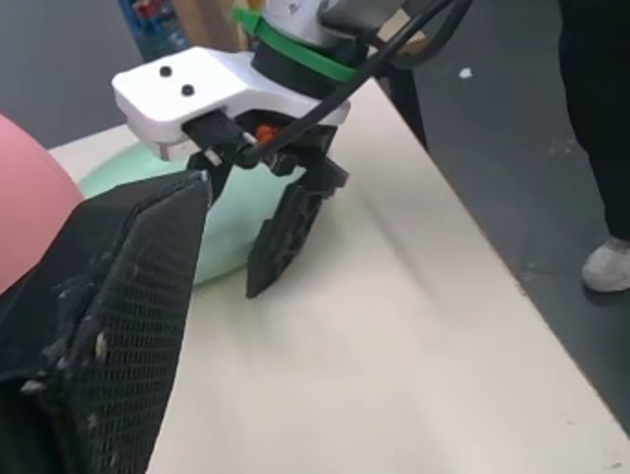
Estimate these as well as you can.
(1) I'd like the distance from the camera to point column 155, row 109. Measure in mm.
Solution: ~314 mm.
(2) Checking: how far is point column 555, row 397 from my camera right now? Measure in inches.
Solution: ~11.5 in.
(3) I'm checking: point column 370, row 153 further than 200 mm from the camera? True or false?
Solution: True.
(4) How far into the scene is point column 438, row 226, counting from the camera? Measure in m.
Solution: ~0.395 m.
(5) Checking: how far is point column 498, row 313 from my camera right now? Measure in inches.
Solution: ~13.3 in.
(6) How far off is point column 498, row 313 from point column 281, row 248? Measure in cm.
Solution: ~11.6 cm.
